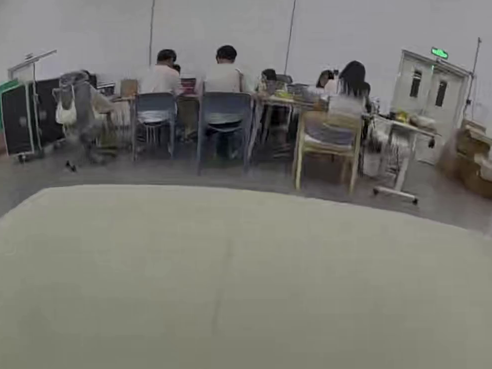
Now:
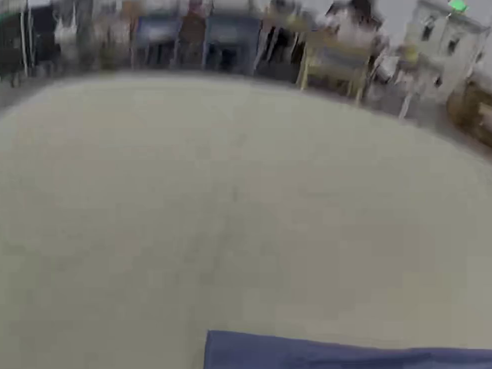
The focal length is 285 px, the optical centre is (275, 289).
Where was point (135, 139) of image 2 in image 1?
[104, 307]
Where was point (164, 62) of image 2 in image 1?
[163, 146]
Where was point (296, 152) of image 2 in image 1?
[274, 313]
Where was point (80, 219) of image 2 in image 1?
out of view
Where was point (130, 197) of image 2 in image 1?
out of view
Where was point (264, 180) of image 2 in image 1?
out of view
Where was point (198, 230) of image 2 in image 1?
out of view
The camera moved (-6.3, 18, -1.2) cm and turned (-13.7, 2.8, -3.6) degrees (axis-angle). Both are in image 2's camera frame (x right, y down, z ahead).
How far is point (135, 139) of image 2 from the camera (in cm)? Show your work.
In image 1: (104, 307)
Lens distortion: too large to triangulate
Depth by eye ≈ 42.9 cm
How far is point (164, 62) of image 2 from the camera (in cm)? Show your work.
In image 1: (163, 146)
Lens distortion: too large to triangulate
Depth by eye ≈ 258.7 cm
